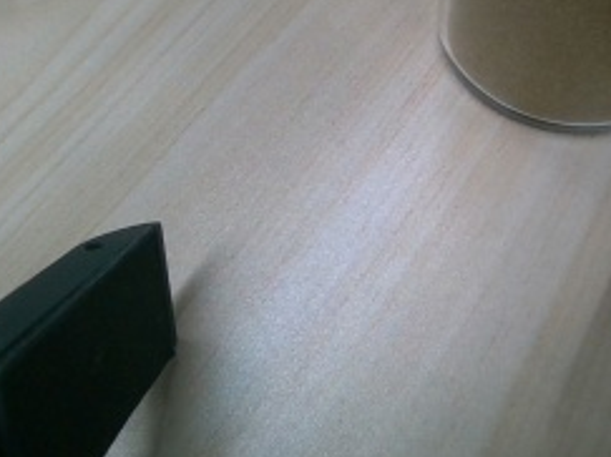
From where this photo was taken, how far away is point (159,16)?
(A) 81.2 centimeters
(B) 17.4 centimeters
(C) 8.0 centimeters
(D) 37.6 centimeters
B
From where this photo was taken, how far away is point (328,224)?
(A) 19.0 centimeters
(B) 38.3 centimeters
(C) 13.4 centimeters
(D) 27.0 centimeters
C
From where this photo was taken, how far away is point (544,327)?
(A) 11.4 centimeters
(B) 6.2 centimeters
A
